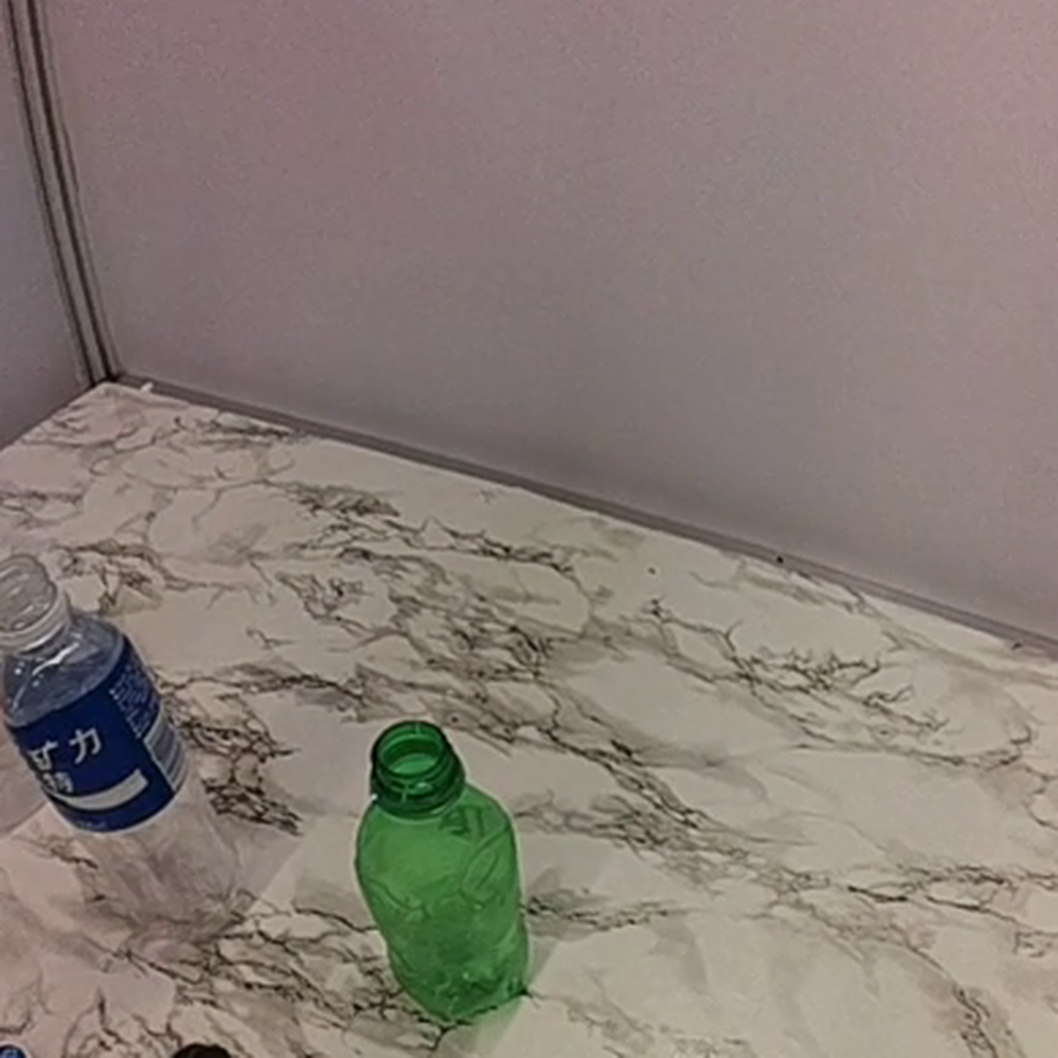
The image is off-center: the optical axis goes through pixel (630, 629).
Operator: where is the green bottle relative to the camera? answer as x, y, z in inches, using x right, y down, z forward.
Robot: (-2.5, 3.1, 12.2)
Operator: Using the camera axes x right, y down, z forward, what are the x, y, z coordinates of the shiny blue label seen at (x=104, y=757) in inches?
Robot: (-7.7, 1.9, 12.2)
